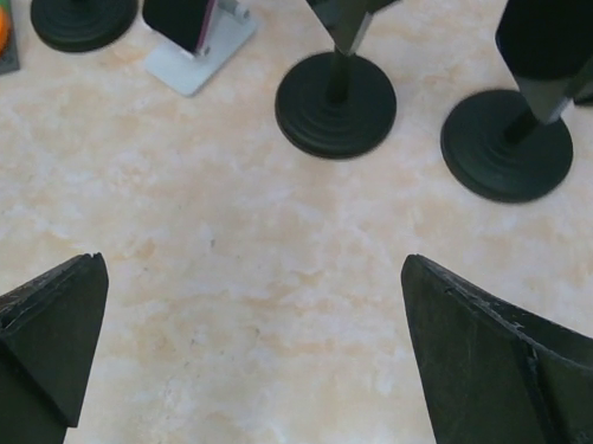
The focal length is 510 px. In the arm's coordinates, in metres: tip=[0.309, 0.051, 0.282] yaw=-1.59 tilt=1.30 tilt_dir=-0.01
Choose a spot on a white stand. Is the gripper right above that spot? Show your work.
White stand: pixel (181, 68)
Spot straight below the gripper: (269, 366)
Error right in the image ≈ -0.084 m
Error up in the image ≈ 0.276 m
Image right, in the arm's axes = (cos(yaw), sin(yaw)) = (cos(-1.59), sin(-1.59)) = (-0.019, -1.000)
Image up, in the arm's axes = (-sin(yaw), cos(yaw)) = (1.000, -0.019)
Move = error right · image right + error up · image up = -0.084 · (-0.019, -1.000) + 0.276 · (1.000, -0.019) = (0.278, 0.079) m
Target = tip + move = (0.309, 0.051) + (0.278, 0.079) = (0.587, 0.130) m
Length of the move = √(0.278² + 0.079²) = 0.289 m
Lined up (within 0.02 m)? 0.289 ≥ 0.02, so no
